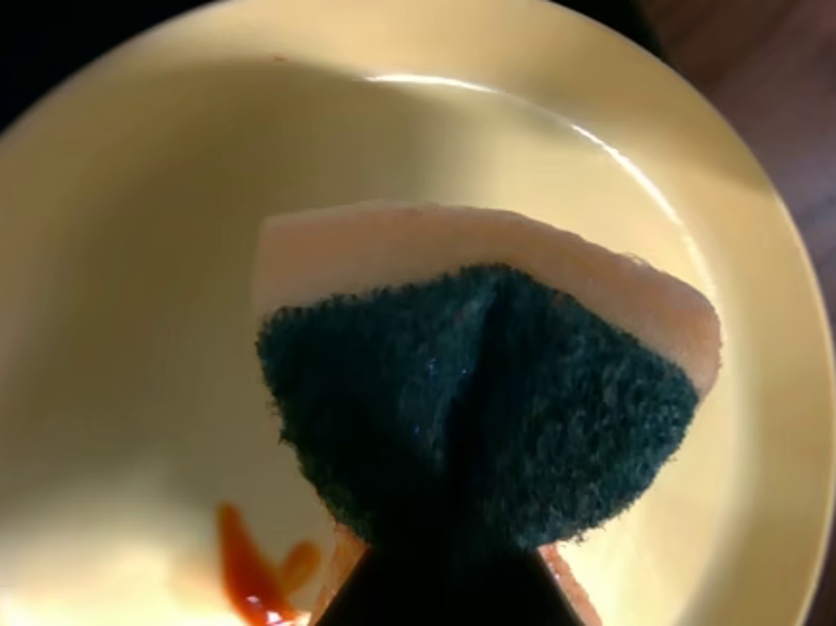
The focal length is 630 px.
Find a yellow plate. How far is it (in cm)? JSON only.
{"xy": [55, 424], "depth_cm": 11.5}
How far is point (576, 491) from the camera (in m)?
0.074
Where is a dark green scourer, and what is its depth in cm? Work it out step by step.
Position in the image: (485, 414)
Edges: (298, 452), (679, 368)
Size in the image = √((679 - 298)² + (452 - 368)²) = 390 px
Real size ≈ 4.7 cm
Distance = focal length × real size / size in the image = 630 × 4.7 / 390 = 7.6 cm
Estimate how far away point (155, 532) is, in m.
0.122
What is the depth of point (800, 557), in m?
0.169
